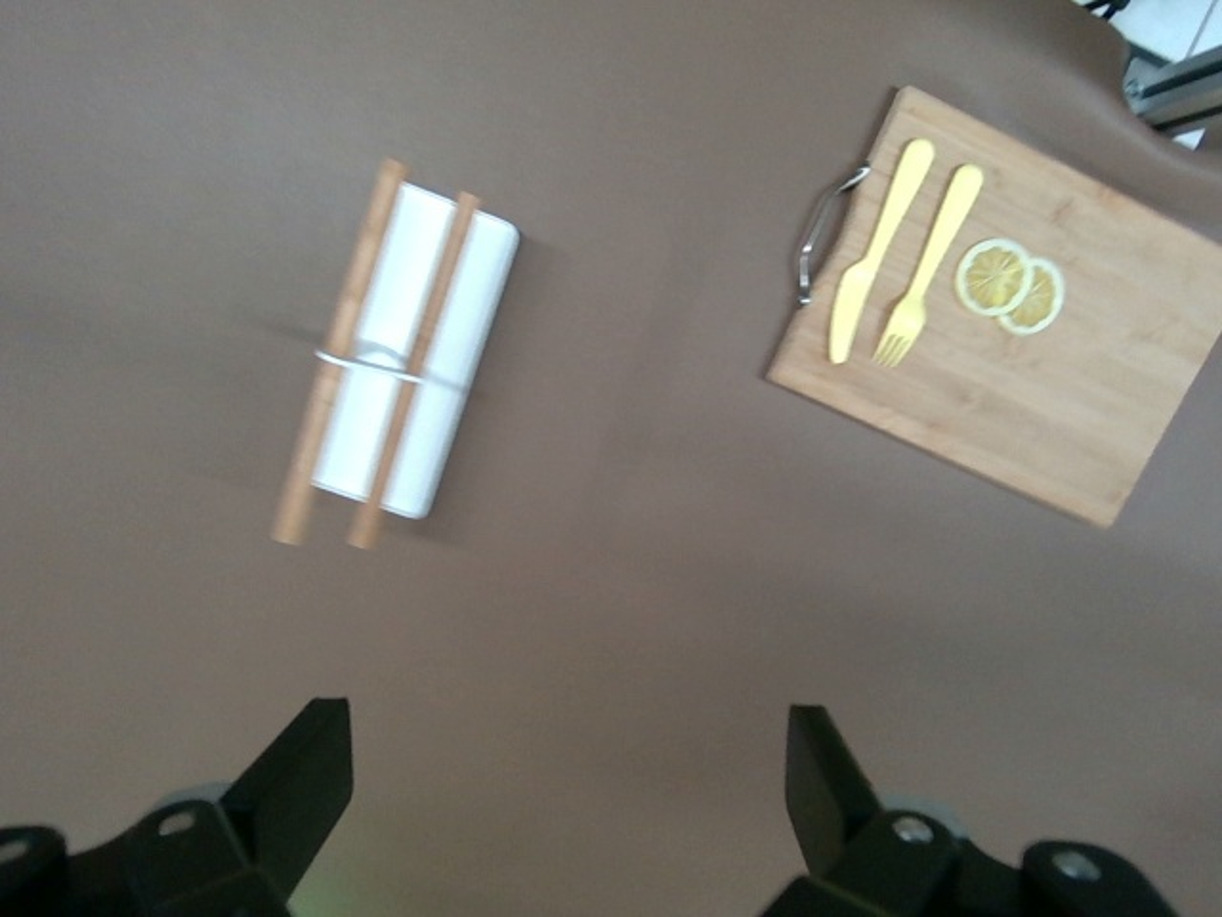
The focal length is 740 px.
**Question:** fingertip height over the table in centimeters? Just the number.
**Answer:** 43.7

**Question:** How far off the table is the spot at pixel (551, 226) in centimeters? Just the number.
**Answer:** 0.0

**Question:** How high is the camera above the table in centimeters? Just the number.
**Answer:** 58.6

